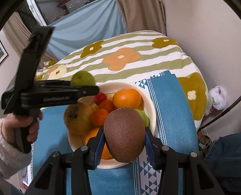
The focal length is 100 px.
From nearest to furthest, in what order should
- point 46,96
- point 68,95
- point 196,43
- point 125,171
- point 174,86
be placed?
1. point 46,96
2. point 68,95
3. point 125,171
4. point 174,86
5. point 196,43

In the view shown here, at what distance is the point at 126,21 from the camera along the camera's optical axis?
0.99 metres

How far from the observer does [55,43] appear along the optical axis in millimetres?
1136

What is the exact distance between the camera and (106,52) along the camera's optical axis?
81.0 cm

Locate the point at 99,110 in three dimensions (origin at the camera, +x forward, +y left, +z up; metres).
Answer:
(0.178, 0.039, -0.024)

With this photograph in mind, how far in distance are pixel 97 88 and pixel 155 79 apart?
0.16 metres

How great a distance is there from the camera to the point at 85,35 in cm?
116.5

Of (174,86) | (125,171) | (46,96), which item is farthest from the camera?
(174,86)

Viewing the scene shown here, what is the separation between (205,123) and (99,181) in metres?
0.75

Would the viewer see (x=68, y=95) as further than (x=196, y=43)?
No

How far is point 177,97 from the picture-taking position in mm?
202

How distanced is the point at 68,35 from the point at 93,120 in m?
1.53

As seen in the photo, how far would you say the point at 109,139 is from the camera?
0.10 m

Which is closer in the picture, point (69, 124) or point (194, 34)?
point (69, 124)

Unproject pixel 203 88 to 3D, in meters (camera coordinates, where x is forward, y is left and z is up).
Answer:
(0.368, -0.417, 0.057)

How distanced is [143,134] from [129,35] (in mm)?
1046

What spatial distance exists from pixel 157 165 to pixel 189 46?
3.255 ft

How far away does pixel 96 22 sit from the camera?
1042 millimetres

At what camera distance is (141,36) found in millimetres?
826

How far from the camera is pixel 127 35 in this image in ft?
2.92

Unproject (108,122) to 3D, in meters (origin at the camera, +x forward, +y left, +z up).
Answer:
(0.106, 0.013, -0.027)

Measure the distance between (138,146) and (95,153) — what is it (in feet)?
0.15

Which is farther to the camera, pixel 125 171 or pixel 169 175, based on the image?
pixel 125 171
